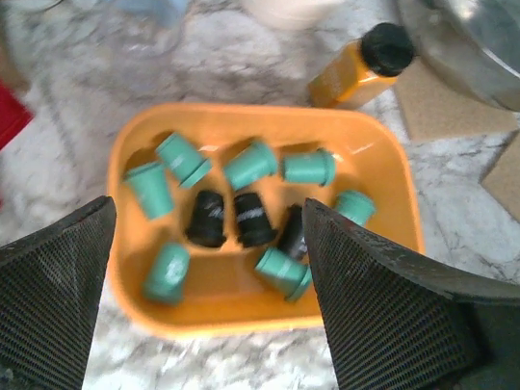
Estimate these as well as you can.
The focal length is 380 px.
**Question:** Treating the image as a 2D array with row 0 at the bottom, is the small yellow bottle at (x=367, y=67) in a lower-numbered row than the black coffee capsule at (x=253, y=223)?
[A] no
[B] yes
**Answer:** A

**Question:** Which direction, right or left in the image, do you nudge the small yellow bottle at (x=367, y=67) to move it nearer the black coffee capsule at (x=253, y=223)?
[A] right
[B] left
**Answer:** B

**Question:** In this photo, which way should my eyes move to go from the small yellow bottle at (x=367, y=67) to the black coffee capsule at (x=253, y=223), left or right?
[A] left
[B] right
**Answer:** A

